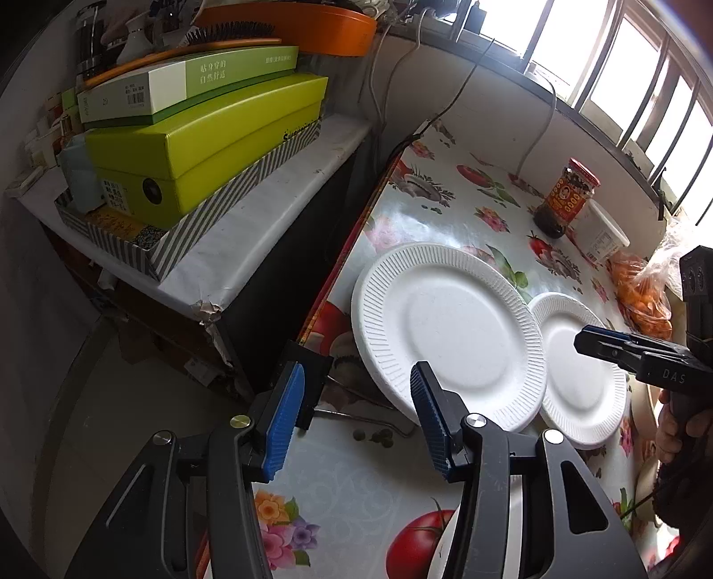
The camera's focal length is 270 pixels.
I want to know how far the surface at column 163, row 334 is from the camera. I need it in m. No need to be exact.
Depth: 0.42 meters.
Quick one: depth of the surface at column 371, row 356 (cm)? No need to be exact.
Looks like 16 centimeters.
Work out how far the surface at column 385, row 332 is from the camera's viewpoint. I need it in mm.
Looks like 181 millimeters.
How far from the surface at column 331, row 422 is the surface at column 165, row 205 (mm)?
Best guess: 204 millimeters.
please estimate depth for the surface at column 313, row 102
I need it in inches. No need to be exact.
11 inches.
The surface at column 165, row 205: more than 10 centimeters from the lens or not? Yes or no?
yes
